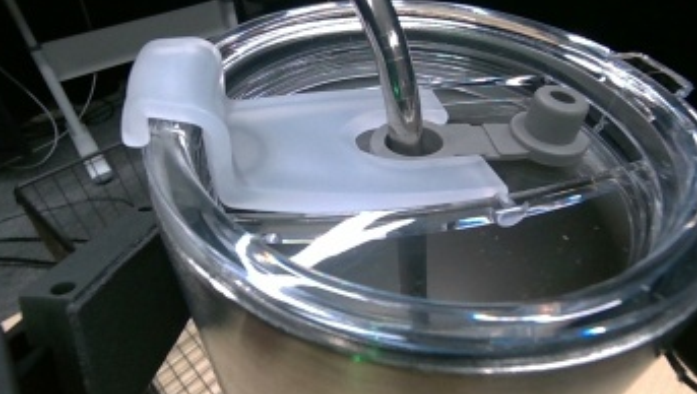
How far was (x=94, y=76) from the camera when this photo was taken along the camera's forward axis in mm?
1918

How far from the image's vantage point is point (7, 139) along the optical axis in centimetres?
157.6

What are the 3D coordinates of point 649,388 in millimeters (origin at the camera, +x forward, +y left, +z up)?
(336, -237, -151)

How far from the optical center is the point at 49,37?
1696 millimetres

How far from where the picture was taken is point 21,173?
1.71 meters

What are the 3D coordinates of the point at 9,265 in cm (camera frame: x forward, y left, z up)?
(137.4, 101.9, -20.4)

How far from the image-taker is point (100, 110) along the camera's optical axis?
199.6cm

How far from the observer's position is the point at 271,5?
201.4 cm

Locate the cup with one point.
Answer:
(427, 378)

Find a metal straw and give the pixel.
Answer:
(387, 55)

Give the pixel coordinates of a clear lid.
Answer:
(275, 269)

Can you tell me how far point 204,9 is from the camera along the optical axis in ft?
6.44

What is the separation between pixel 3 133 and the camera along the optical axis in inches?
61.28

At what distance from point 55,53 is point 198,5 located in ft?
1.95
